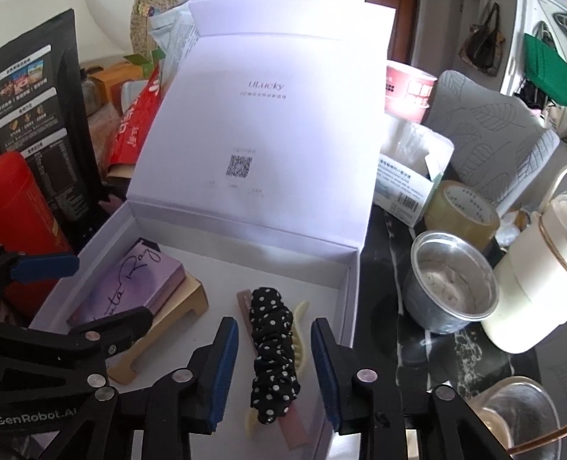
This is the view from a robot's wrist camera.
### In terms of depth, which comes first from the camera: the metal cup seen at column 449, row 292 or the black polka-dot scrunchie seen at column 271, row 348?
black polka-dot scrunchie

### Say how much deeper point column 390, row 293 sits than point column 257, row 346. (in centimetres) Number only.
9.1

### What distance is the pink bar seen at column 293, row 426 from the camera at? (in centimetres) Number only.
11.7

